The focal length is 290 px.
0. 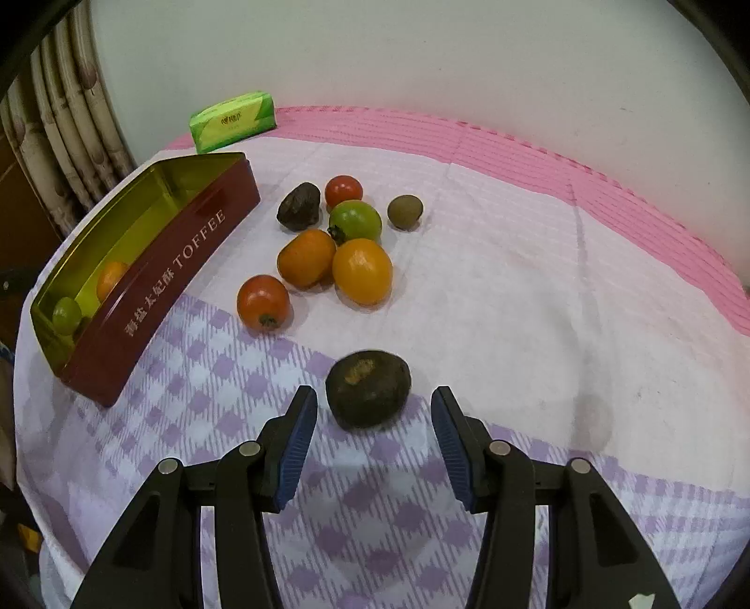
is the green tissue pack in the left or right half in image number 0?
left

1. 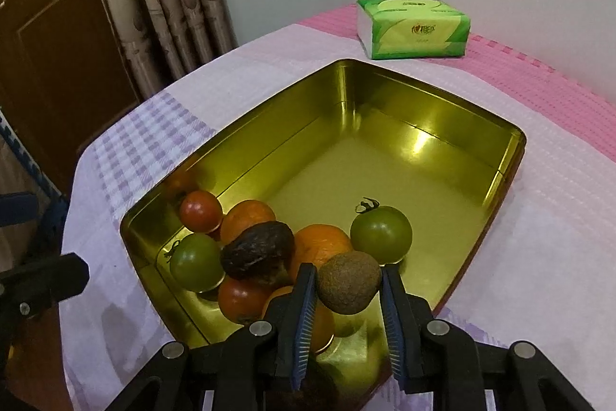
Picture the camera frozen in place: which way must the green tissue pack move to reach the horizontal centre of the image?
left

